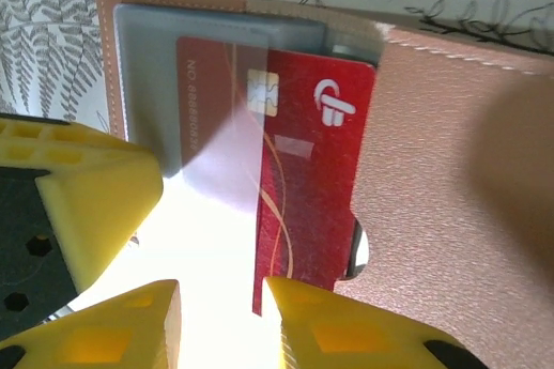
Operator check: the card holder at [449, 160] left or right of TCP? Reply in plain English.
Aligning the TCP with the card holder at [449, 160] requires a shift to the right.

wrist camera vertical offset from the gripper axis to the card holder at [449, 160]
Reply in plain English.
Looking through the wrist camera, the vertical separation between the gripper's forward line and the card holder at [449, 160] is 1.2 inches up.

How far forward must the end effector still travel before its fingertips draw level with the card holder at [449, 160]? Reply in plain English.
The forward offset of the card holder at [449, 160] from the gripper's fingertips along the tool axis is 0.4 inches.

